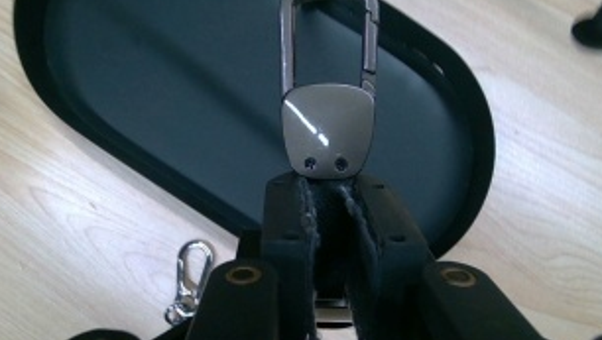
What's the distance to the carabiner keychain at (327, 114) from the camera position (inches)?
3.6in
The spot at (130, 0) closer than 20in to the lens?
yes
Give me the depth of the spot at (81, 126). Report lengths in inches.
10.2in
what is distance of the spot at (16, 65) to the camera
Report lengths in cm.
27.4cm
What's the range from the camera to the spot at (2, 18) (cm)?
27.6cm
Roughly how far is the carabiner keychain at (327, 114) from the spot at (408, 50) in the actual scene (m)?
0.195m
